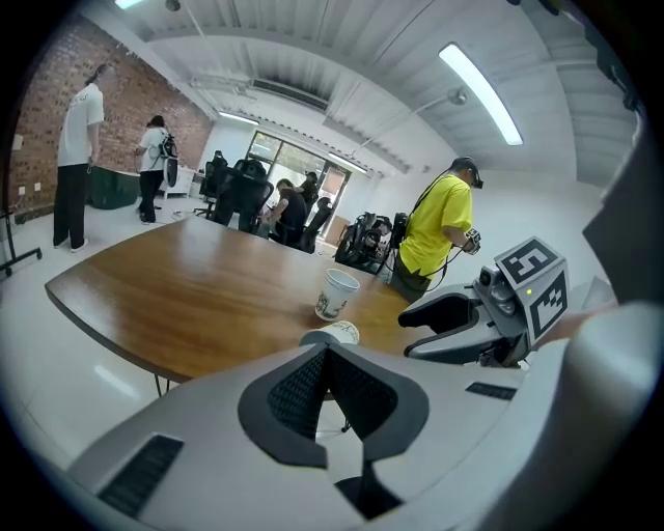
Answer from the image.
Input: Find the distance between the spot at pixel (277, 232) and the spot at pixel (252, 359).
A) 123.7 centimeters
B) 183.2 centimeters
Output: B
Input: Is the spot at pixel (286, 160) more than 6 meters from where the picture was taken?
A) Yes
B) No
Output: B
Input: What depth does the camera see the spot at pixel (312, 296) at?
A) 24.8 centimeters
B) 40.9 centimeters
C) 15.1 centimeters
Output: B
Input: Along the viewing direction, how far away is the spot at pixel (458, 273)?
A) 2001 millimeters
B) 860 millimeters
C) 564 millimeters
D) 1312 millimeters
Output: A
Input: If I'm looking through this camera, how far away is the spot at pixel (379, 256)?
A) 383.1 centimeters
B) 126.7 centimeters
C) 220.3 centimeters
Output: C
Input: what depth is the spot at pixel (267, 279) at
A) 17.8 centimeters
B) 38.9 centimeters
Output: B
